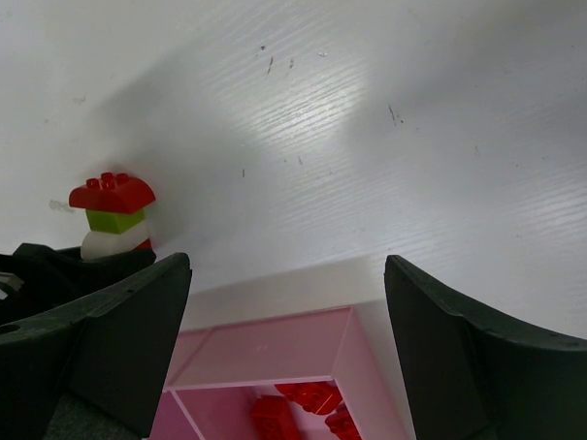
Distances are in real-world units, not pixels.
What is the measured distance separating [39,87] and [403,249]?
32.1 centimetres

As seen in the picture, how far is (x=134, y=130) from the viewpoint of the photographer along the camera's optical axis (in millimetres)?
303

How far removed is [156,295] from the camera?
0.387 ft

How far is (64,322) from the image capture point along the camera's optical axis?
0.081 m

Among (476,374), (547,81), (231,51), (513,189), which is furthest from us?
(231,51)

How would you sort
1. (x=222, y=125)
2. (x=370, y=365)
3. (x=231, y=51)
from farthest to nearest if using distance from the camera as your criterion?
(x=370, y=365) > (x=222, y=125) > (x=231, y=51)

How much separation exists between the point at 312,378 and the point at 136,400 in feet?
0.536

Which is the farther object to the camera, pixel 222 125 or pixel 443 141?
pixel 222 125

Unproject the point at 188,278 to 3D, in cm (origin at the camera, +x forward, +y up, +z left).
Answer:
(15.1, -2.3, 4.1)

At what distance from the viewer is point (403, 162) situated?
245mm

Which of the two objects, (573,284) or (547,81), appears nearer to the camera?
(547,81)

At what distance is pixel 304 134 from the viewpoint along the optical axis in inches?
10.17

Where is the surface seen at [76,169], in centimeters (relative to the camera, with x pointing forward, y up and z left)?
(34.1, 4.6, 19.4)

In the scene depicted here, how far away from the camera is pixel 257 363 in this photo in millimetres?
287

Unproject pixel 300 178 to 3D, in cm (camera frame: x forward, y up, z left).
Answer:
(27.3, 3.0, -0.5)

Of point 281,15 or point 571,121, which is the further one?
point 281,15

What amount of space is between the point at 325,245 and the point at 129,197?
0.160m

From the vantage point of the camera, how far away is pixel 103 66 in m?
0.287

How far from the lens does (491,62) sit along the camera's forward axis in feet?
0.673

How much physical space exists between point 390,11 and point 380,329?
22.8 centimetres

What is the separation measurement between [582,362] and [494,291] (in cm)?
24.3

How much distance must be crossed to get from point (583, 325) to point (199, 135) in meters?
0.300

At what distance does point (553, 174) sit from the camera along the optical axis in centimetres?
21.9
